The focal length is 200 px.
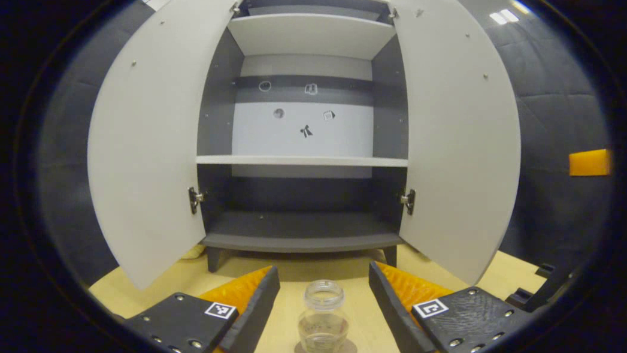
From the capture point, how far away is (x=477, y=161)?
19.5 centimetres

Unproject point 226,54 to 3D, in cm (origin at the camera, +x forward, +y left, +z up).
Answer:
(42.4, 27.1, 41.2)

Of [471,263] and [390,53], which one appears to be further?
[390,53]

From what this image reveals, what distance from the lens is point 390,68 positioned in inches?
18.11

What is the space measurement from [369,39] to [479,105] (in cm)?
48.9

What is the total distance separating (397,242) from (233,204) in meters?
0.52

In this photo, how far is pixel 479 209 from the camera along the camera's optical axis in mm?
187

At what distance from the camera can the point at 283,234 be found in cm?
44.8

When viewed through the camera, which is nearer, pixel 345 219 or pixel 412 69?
pixel 412 69

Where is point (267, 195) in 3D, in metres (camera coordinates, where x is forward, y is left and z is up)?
(0.620, 0.153, -0.070)

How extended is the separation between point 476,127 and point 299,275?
1.742ft

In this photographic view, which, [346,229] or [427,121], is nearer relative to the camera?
[427,121]

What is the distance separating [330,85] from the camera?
2.049ft

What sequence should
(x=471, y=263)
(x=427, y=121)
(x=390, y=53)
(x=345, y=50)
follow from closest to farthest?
(x=471, y=263) → (x=427, y=121) → (x=390, y=53) → (x=345, y=50)

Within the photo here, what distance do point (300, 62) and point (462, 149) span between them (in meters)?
0.64

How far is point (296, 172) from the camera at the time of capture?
2.021ft

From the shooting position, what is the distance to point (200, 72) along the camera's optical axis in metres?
0.31

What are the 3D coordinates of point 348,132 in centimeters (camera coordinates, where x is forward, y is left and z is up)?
(66.5, -12.4, 18.1)

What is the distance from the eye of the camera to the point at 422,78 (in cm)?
30.6

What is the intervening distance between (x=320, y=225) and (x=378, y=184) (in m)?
0.23

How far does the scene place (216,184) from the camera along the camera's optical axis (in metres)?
0.48

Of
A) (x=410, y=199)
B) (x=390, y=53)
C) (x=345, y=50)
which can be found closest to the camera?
(x=410, y=199)

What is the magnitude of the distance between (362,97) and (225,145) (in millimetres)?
523
